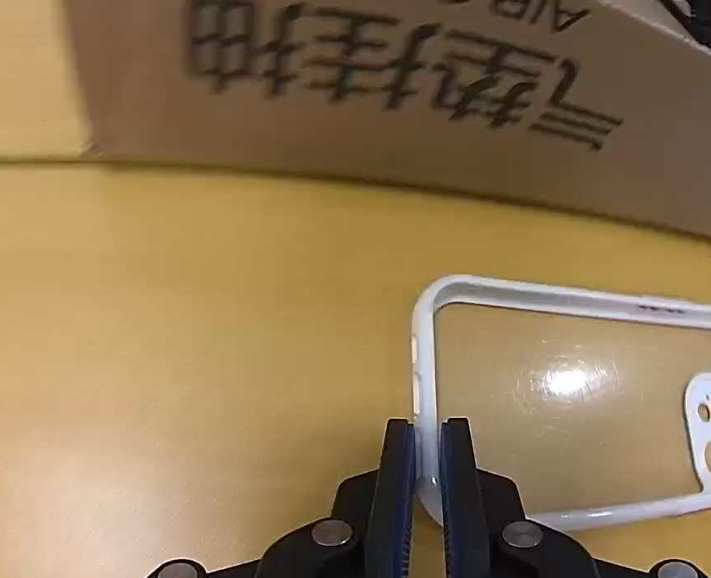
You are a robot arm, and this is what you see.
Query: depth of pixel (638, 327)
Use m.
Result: It's roughly 0.161 m from the lens.
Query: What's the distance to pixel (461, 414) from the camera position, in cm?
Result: Pixel (461, 414) sits about 13.5 cm away.
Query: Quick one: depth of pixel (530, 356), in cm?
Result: Depth: 14.8 cm.
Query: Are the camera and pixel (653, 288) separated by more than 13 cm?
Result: Yes.
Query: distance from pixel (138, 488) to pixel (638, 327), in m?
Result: Best guess: 0.169 m.
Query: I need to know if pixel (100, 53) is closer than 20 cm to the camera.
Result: Yes.
